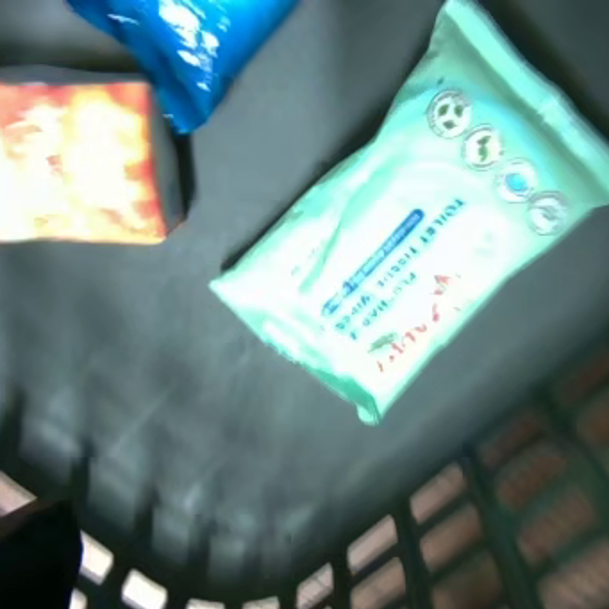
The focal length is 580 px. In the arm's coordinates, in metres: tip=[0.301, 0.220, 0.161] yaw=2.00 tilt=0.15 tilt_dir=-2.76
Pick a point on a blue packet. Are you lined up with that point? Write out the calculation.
Blue packet: pixel (191, 38)
Going straight down, the gripper lands at: (348, 313)
Gap right in the image ≈ -0.051 m
Gap up in the image ≈ 0.091 m
Image right, in the arm's axes = (cos(yaw), sin(yaw)) = (cos(2.00), sin(2.00)) = (-0.416, 0.909)
Image up, in the arm's axes = (-sin(yaw), cos(yaw)) = (-0.909, -0.416)
Move = gap right * image right + gap up * image up = -0.051 * (-0.416, 0.909) + 0.091 * (-0.909, -0.416) = (-0.062, -0.084) m
Goal = tip + move = (0.301, 0.220) + (-0.062, -0.084) = (0.239, 0.136) m
Distance to move = sqrt((-0.062)^2 + (-0.084)^2) = 0.104 m
Lined up (within 0.02 m)? 0.104 >= 0.02, so no
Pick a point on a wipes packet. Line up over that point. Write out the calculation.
Wipes packet: pixel (484, 170)
Going straight down, the gripper lands at: (348, 313)
Gap right in the image ≈ 0.046 m
Gap up in the image ≈ 0.052 m
Image right, in the arm's axes = (cos(yaw), sin(yaw)) = (cos(2.00), sin(2.00)) = (-0.416, 0.909)
Image up, in the arm's axes = (-sin(yaw), cos(yaw)) = (-0.909, -0.416)
Move = gap right * image right + gap up * image up = 0.046 * (-0.416, 0.909) + 0.052 * (-0.909, -0.416) = (-0.066, 0.020) m
Goal = tip + move = (0.301, 0.220) + (-0.066, 0.020) = (0.235, 0.240) m
Distance to move = sqrt((-0.066)^2 + 0.020^2) = 0.069 m
Lined up before the move (within 0.02 m)? 0.069 >= 0.02, so no
